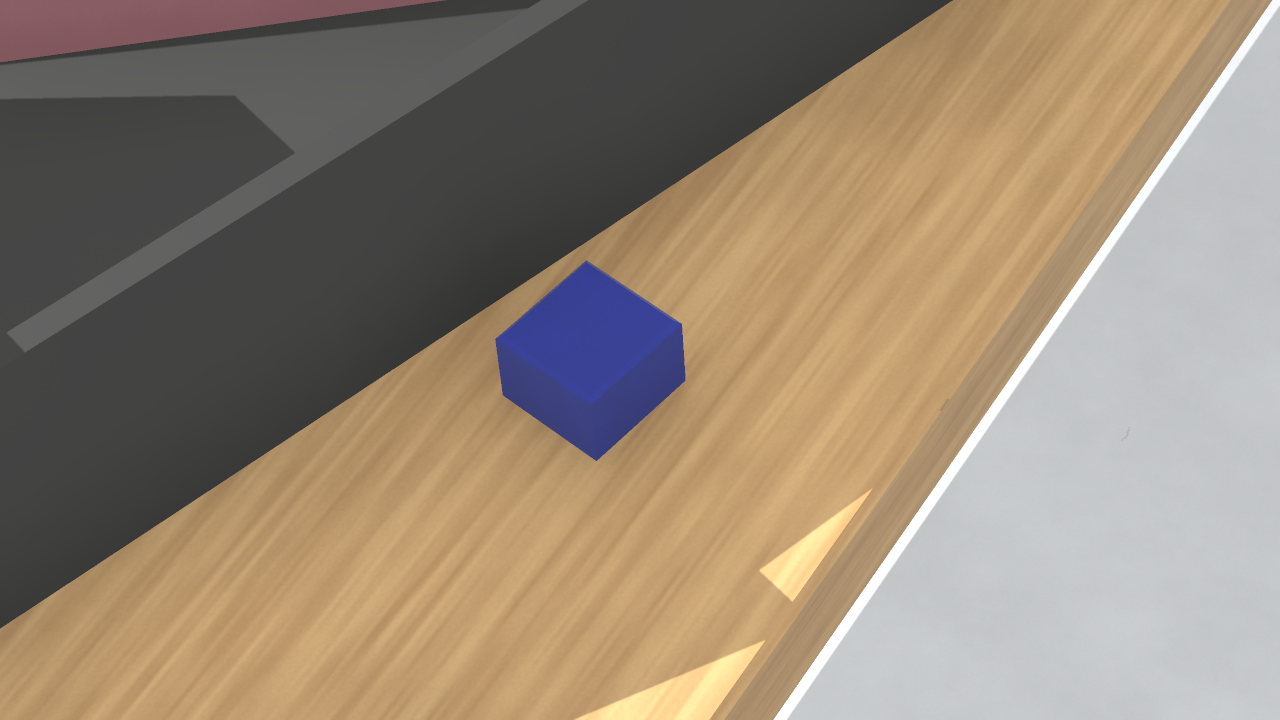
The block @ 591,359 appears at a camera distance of 729 mm.
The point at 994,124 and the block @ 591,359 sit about 129 mm from each other.
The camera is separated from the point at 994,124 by 796 mm.
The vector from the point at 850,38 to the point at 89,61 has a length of 186 mm.
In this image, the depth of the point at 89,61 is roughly 820 mm.
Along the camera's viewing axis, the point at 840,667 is 1428 mm out.
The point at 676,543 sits 725 mm from the camera.
